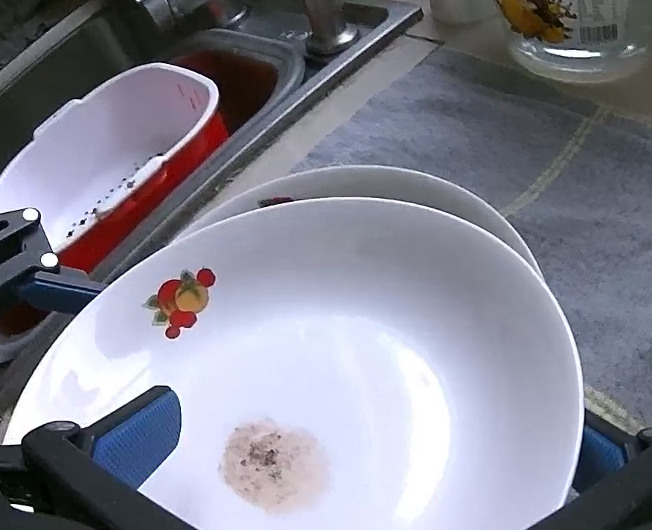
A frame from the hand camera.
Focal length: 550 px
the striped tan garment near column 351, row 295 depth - No striped tan garment in this image.
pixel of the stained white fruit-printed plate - column 321, row 365
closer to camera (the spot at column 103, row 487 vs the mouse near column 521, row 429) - Can't see any mouse.
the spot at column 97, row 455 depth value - 4 in.
